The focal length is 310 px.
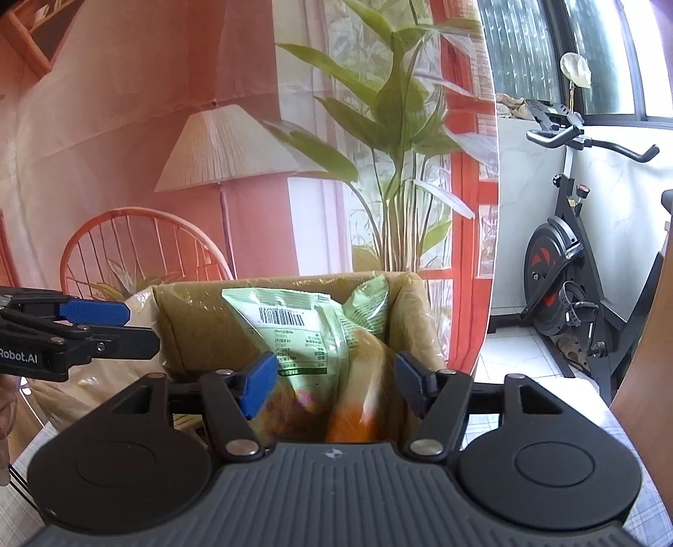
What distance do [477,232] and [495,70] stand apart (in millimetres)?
1356

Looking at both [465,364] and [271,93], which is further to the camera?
[465,364]

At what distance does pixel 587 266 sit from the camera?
0.799 m

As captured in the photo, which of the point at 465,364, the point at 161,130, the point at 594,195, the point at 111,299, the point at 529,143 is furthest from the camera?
the point at 529,143

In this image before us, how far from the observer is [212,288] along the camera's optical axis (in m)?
0.305

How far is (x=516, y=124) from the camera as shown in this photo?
114.8 centimetres

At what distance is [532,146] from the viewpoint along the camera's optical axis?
116.1cm

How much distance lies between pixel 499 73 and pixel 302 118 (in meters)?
1.483

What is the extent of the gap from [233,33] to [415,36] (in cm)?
29.3

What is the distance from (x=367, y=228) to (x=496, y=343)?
106.8cm

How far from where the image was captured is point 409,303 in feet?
0.792

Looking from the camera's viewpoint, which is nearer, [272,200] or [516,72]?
[272,200]

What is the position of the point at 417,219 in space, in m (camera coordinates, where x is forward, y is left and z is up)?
(0.498, -0.141, 0.098)

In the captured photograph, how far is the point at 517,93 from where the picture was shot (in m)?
1.248

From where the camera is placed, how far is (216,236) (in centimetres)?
47.8

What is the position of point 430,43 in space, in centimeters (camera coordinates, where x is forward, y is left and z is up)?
(39.5, -16.3, 39.1)

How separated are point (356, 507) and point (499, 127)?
155.7 cm

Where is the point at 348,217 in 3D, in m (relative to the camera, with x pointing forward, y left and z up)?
(0.495, -0.026, 0.099)

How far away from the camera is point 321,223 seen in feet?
1.616

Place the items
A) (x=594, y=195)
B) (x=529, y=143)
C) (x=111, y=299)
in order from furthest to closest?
(x=529, y=143), (x=594, y=195), (x=111, y=299)

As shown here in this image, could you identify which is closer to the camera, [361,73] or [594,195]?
[361,73]

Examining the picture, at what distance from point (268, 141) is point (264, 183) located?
0.066 m

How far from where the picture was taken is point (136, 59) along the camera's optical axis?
1.120ft
